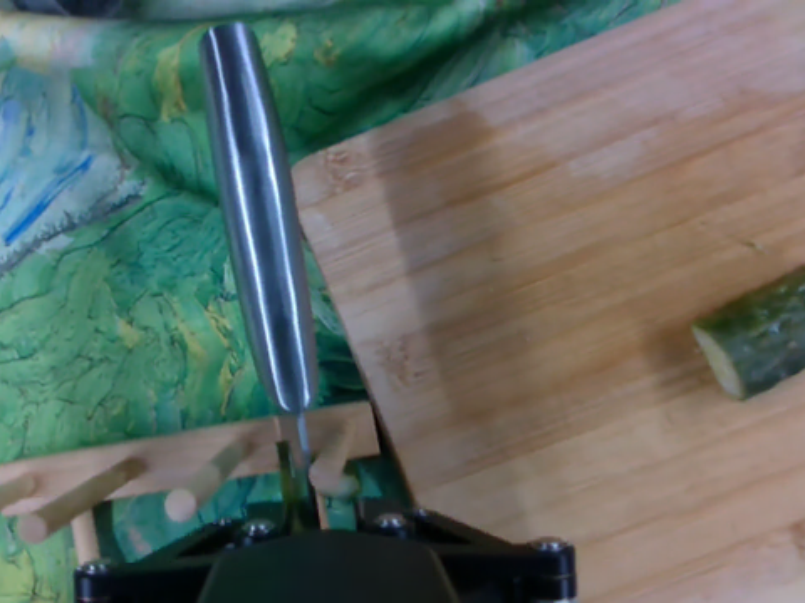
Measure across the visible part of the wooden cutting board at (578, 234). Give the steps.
True size ≈ 19.3 cm
Edges: (578, 46), (578, 546)
Size in pixels = 546 - 46 = 500 px
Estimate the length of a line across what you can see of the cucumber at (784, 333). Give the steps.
True size ≈ 3.2 cm
Edges: (759, 288), (803, 367)
Size in pixels = √((803 - 759)² + (367 - 288)²) = 90 px
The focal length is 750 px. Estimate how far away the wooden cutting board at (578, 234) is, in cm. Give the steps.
Distance from the camera = focal length · true size / size in pixels = 750 · 19.3 / 500 = 28.9 cm
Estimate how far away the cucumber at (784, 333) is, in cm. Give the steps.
Distance from the camera = focal length · true size / size in pixels = 750 · 3.2 / 90 = 26.7 cm
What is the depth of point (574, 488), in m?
0.29
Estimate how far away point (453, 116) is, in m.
0.29
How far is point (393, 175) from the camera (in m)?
0.30
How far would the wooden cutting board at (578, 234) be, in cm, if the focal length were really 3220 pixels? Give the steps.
Distance from the camera = focal length · true size / size in pixels = 3220 · 19.3 / 500 = 124.3 cm
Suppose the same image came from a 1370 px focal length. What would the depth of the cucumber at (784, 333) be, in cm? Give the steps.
Distance from the camera = focal length · true size / size in pixels = 1370 · 3.2 / 90 = 48.7 cm
